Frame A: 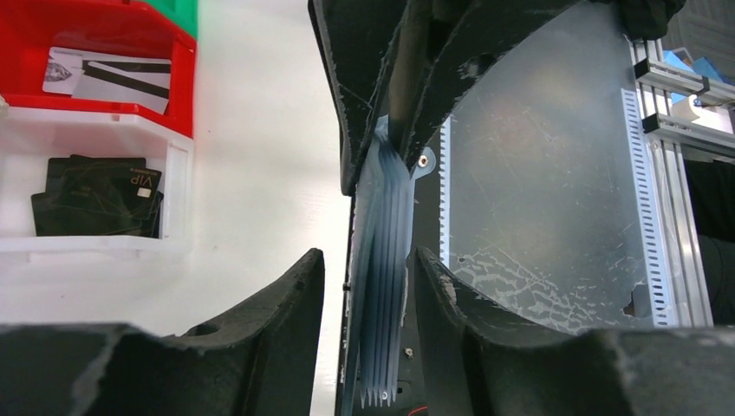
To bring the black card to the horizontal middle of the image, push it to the right.
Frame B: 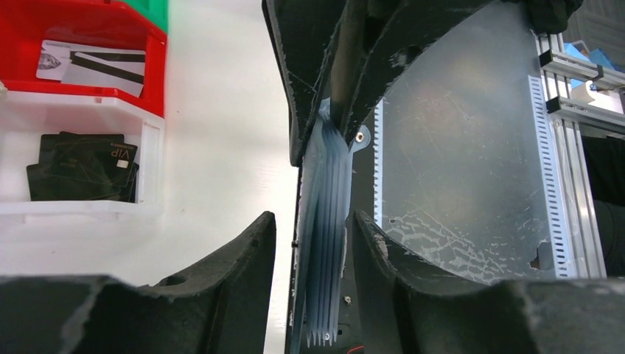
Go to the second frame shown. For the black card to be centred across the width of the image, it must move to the right.
